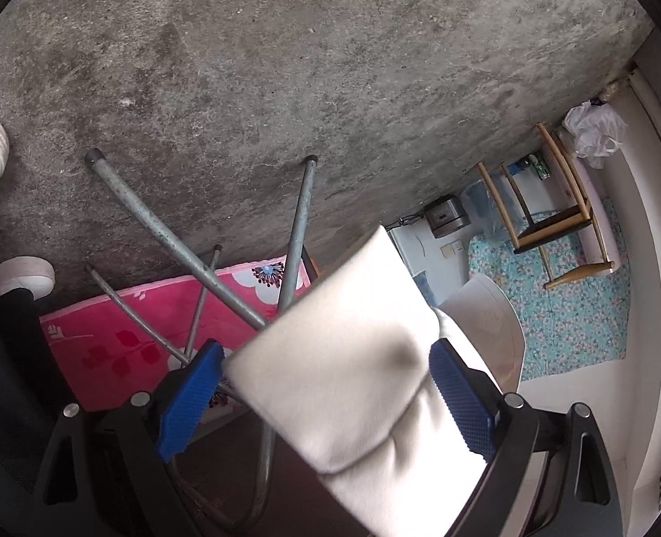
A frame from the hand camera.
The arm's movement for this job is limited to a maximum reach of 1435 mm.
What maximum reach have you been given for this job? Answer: 1435 mm
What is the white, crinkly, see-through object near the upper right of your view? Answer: A plastic bag
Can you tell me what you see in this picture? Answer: I see a metal-legged chair with a pale cushioned seat on a grey concrete floor, with pink and teal floral material, a wooden-framed piece of furniture and a person's shoe nearby.
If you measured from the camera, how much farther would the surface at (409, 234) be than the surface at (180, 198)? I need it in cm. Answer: Estimated 161.3 cm.
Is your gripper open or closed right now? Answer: My gripper is open.
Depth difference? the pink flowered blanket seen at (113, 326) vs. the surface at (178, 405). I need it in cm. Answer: It's 43.2 cm farther away.
